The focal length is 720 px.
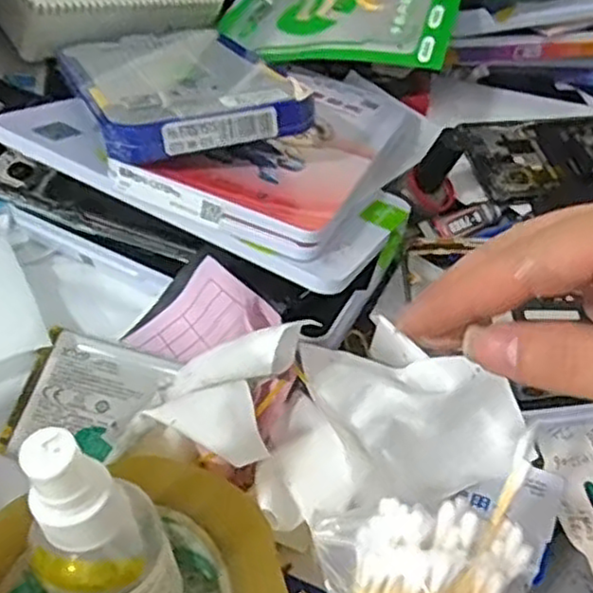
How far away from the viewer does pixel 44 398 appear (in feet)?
1.12

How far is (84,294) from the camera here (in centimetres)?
37.5

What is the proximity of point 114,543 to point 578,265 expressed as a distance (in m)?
0.16

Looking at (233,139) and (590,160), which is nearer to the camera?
(233,139)

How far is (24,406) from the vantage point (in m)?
0.34

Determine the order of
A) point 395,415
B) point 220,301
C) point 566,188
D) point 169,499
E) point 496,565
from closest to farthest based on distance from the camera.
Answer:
point 496,565 → point 169,499 → point 395,415 → point 220,301 → point 566,188

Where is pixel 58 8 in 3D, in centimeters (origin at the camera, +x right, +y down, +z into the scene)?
(-13.2, -16.1, 43.0)

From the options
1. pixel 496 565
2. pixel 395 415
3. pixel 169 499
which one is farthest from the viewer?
pixel 395 415

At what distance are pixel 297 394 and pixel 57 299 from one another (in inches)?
5.23

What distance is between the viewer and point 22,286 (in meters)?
0.36

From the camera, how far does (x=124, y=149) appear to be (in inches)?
12.39

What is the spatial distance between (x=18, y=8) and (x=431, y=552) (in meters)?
0.38

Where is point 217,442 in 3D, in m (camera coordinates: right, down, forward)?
(-0.031, 0.058, 0.283)

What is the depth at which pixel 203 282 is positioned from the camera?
343 millimetres

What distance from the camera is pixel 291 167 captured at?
35.5 centimetres

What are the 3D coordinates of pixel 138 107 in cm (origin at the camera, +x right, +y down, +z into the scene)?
(-6.8, -8.3, 33.0)

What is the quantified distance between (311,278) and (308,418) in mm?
61

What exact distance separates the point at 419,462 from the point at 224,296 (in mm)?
119

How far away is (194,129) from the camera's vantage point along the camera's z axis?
316 millimetres

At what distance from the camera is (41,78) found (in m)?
0.45

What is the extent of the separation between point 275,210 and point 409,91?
0.671ft

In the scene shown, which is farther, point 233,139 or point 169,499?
point 233,139

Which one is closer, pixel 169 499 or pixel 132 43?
pixel 169 499
